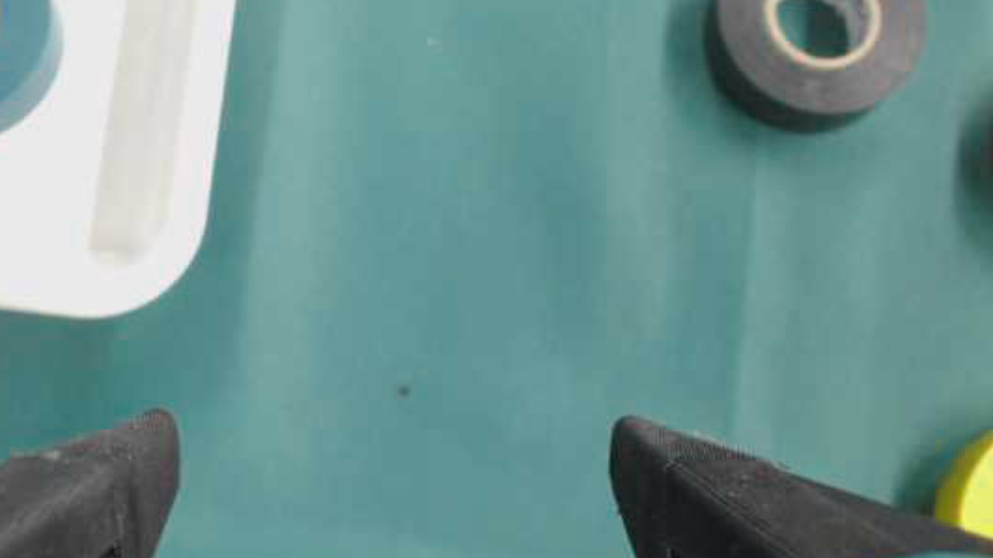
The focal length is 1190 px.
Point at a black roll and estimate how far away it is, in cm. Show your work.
Position in the image: (794, 90)
Endpoints: (710, 41), (923, 41)
Apparent size = 923 - 710 = 213 px
True size: about 6.8 cm
Distance = focal length * true size / apparent size = 1190 * 6.8 / 213 = 38.0 cm
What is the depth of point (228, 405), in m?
0.371
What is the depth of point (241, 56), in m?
0.387
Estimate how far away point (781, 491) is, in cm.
12.4
